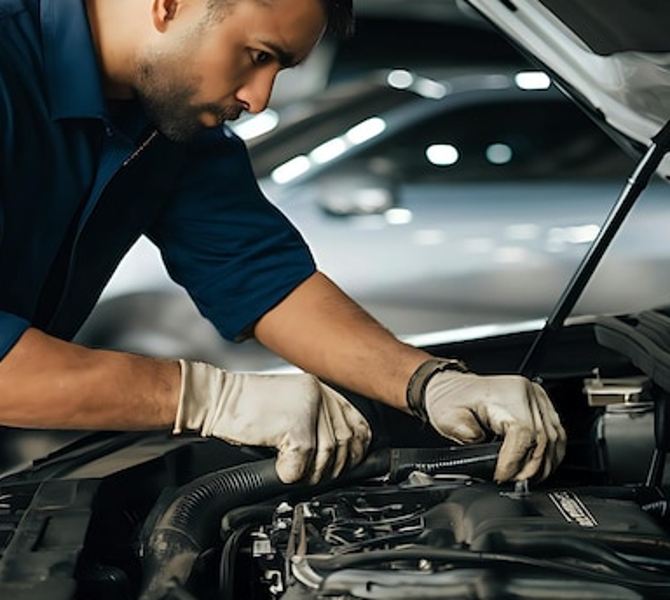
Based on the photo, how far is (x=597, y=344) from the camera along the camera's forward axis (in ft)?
6.92

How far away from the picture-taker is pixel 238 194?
2.06 meters

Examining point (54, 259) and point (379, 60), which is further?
point (379, 60)

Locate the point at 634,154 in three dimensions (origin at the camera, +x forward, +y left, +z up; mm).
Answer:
(2062, -448, 219)

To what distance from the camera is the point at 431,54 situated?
5.62 m

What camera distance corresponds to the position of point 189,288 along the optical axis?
2127 millimetres

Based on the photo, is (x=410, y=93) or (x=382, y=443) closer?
(x=382, y=443)

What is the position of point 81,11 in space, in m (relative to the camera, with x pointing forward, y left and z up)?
(1.73, 0.33, 0.37)

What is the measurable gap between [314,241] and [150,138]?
2135 mm

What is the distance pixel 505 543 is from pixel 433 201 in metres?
2.88

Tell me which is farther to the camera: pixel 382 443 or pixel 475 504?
pixel 382 443

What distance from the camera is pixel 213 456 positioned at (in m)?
1.78

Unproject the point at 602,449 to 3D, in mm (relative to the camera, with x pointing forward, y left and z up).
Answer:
(1802, -347, -193)

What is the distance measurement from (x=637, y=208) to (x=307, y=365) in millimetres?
2484

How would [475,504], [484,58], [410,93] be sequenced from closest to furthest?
1. [475,504]
2. [410,93]
3. [484,58]

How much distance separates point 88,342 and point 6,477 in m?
2.16

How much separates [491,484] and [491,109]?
2.83 m

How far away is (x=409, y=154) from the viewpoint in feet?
13.8

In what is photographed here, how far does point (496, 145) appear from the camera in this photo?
4318mm

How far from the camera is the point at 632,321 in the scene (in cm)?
196

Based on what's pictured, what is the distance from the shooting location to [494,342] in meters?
2.09

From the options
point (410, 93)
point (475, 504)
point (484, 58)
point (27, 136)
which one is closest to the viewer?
point (475, 504)

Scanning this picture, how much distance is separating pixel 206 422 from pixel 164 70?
0.45m
